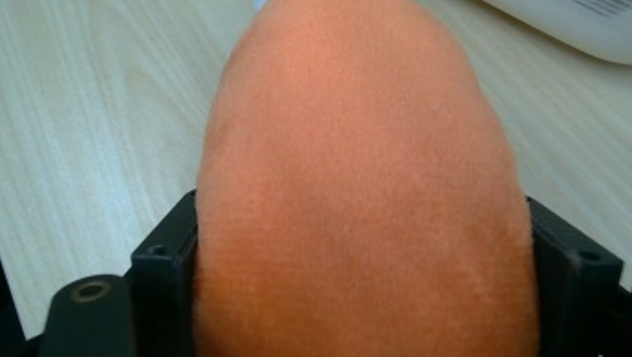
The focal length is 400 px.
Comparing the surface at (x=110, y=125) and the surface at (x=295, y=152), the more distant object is the surface at (x=110, y=125).
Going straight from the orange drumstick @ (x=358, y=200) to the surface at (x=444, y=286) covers 2 cm.
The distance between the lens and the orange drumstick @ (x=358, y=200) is 6 cm.
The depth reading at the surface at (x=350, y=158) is 7 cm.
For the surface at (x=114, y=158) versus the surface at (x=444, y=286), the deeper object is the surface at (x=114, y=158).
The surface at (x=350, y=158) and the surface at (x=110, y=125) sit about 13 cm from each other.
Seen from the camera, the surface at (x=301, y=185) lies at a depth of 7 cm.
